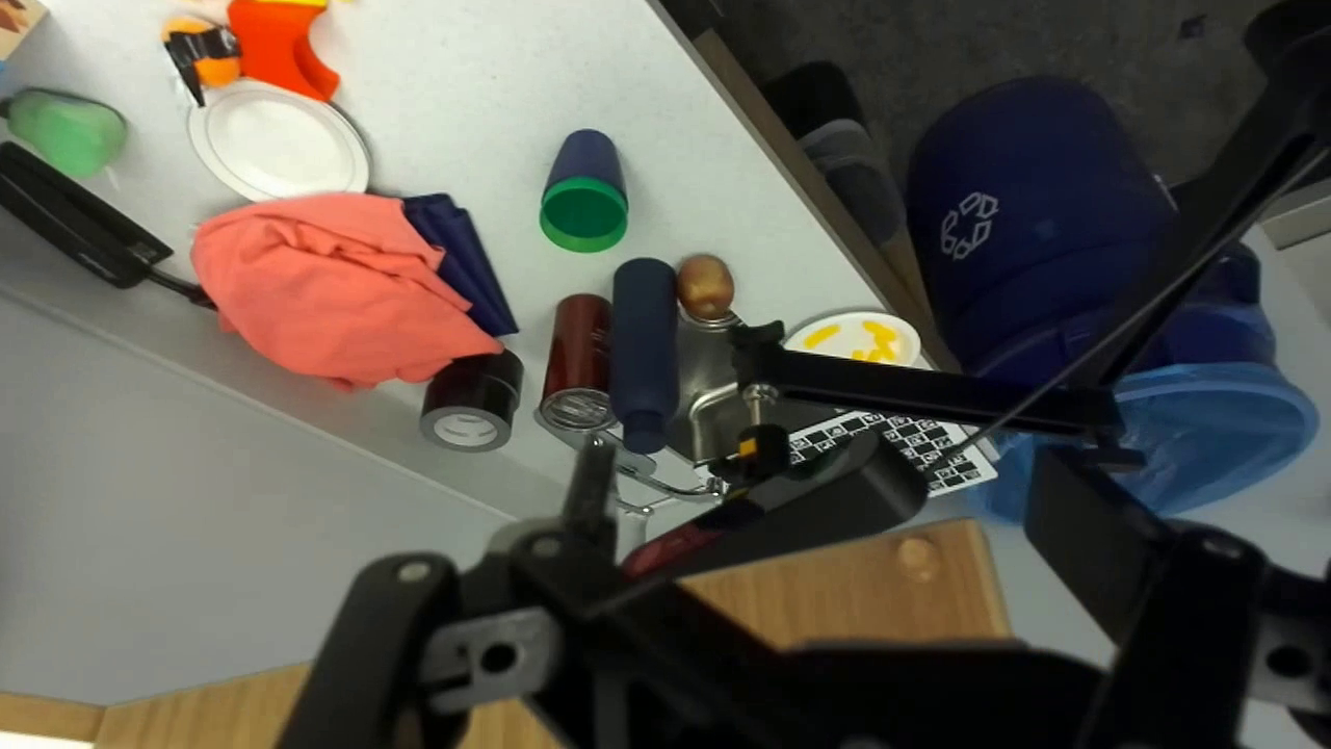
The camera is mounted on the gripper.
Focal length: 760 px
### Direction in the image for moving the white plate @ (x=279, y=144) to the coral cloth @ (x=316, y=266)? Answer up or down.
Down

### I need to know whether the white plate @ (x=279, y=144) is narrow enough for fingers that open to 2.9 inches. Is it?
No

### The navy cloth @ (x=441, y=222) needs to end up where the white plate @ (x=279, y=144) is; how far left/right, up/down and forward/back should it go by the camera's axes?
Left 4.8 inches, up 2.1 inches, back 3.3 inches

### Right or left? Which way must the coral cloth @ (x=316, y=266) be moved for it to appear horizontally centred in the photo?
Right

